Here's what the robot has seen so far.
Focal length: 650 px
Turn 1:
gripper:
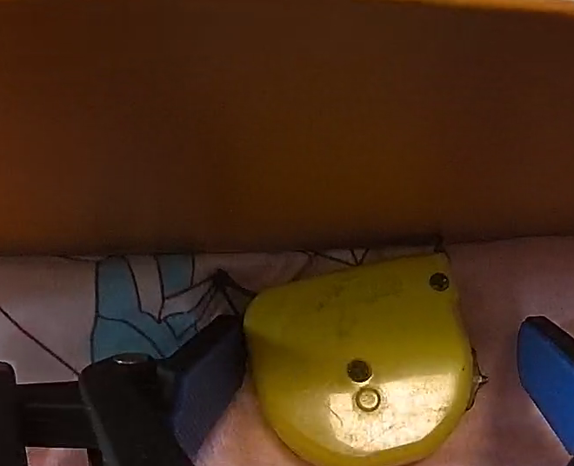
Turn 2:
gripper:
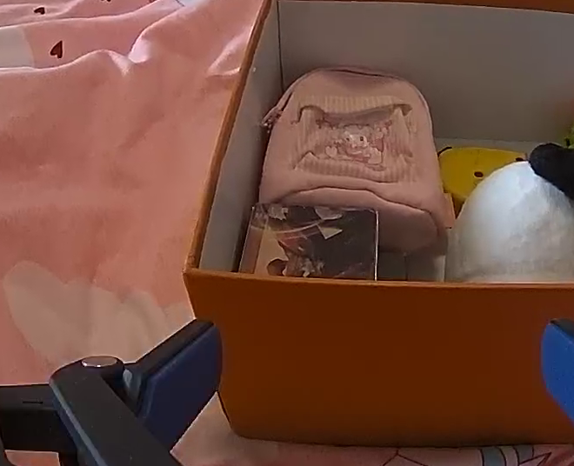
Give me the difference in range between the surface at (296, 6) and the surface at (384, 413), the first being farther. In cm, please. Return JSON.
{"result_cm": 10.7}
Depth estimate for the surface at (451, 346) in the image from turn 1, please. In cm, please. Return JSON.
{"result_cm": 14.8}
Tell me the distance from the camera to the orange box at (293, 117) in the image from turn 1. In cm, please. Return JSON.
{"result_cm": 8.4}
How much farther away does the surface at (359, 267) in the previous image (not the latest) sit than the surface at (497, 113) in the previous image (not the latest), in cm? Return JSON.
{"result_cm": 6.8}
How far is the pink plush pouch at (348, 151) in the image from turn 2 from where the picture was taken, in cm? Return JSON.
{"result_cm": 31.3}
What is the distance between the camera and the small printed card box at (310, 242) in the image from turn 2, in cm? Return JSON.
{"result_cm": 27.5}
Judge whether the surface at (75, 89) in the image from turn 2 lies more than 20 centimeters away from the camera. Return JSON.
{"result": true}
